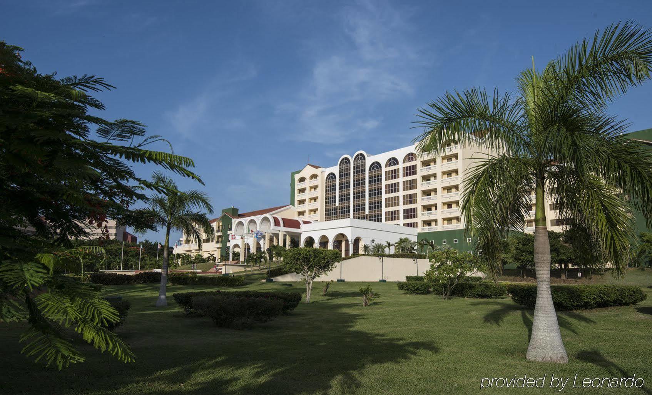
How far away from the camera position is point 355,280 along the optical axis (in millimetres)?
43688

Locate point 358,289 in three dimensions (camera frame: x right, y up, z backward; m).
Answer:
(2.35, -6.67, -32.97)

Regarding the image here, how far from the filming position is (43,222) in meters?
2.38

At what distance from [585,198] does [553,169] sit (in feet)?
4.23

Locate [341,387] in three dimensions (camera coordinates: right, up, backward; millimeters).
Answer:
(251, -2974, -7145)

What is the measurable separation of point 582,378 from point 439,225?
52234 mm

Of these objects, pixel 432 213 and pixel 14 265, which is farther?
pixel 432 213

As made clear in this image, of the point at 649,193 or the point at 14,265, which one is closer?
the point at 14,265

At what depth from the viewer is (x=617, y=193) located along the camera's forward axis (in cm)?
898

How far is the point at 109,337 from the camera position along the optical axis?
5.22 ft

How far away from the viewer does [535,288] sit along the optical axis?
16.3m

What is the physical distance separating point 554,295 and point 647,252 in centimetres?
3127

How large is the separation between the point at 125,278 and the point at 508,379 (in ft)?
119

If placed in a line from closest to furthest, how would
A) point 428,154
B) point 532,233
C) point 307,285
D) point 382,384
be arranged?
point 382,384 < point 428,154 < point 307,285 < point 532,233

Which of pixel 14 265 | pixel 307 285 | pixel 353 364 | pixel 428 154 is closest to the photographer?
pixel 14 265

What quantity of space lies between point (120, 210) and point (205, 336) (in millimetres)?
9967

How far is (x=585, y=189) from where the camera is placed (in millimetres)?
8617

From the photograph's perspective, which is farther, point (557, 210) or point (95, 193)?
point (557, 210)

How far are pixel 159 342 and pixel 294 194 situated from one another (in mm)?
68043

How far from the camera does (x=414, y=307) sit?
19906mm

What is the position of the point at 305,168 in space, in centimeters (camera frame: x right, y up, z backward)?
(-342, 491, -7700)

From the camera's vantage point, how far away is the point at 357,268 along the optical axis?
44.1 meters

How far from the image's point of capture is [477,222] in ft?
29.6
